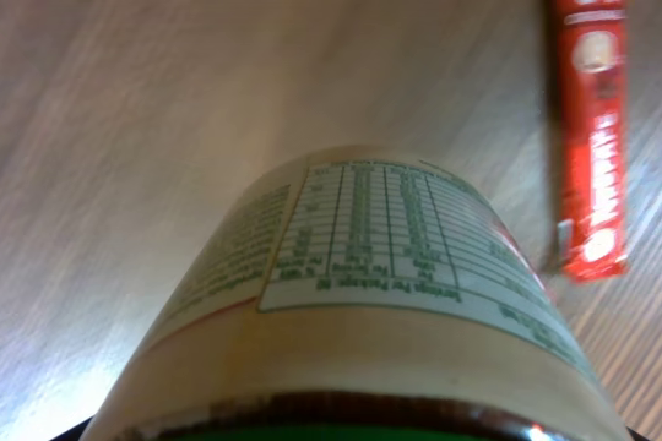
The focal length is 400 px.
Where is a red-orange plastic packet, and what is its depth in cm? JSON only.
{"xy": [590, 26], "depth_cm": 16.8}
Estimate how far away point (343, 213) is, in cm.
6.7
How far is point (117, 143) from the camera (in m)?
0.154
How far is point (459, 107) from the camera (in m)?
0.175
